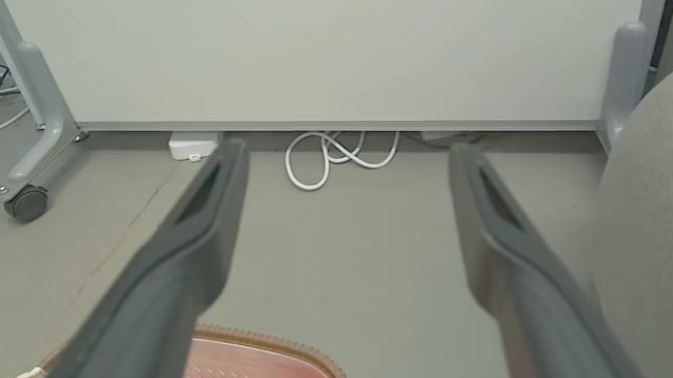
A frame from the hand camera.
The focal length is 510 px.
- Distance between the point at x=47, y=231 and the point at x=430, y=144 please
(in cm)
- 66.8 centimeters.
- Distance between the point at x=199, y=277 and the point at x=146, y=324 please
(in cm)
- 1.3 centimeters.
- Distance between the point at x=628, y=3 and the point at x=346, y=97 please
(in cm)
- 43.1 centimeters.
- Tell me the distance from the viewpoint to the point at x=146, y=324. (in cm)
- 7.1 centimeters.
